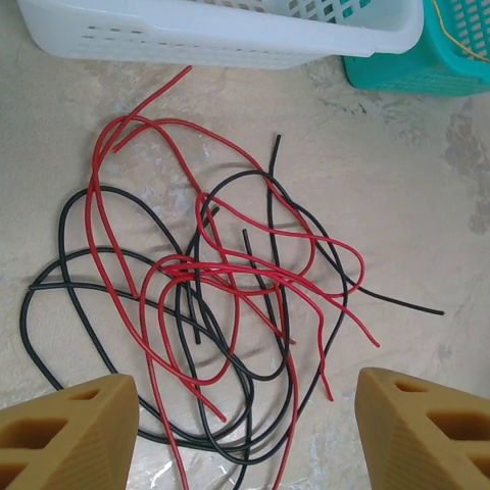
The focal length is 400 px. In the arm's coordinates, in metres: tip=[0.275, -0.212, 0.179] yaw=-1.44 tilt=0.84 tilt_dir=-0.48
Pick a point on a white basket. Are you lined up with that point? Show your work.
White basket: at (258, 33)
Where the gripper would land, going straight down: (91, 348)
Error right in the image ~ 0.042 m
Error up in the image ~ 0.150 m
Image right, in the arm's axes = (cos(yaw), sin(yaw)) = (cos(-1.44), sin(-1.44)) = (0.130, -0.991)
Image up, in the arm's axes = (-sin(yaw), cos(yaw)) = (0.991, 0.130)
Move = error right * image right + error up * image up = 0.042 * (0.130, -0.991) + 0.150 * (0.991, 0.130) = (0.154, -0.022) m
Goal = tip + move = (0.275, -0.212) + (0.154, -0.022) = (0.429, -0.234) m
Length of the move = sqrt(0.154**2 + (-0.022)**2) = 0.156 m
Lined up (within 0.02 m)? 0.156 >= 0.02, so no
